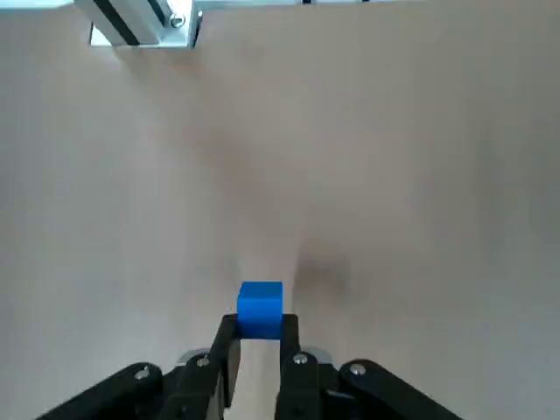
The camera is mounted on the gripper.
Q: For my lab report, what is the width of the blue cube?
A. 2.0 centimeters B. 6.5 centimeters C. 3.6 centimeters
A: A
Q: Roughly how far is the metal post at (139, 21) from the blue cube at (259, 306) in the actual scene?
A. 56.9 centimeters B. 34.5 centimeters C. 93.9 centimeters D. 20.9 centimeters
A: D
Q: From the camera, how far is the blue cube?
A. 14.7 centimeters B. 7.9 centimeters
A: A
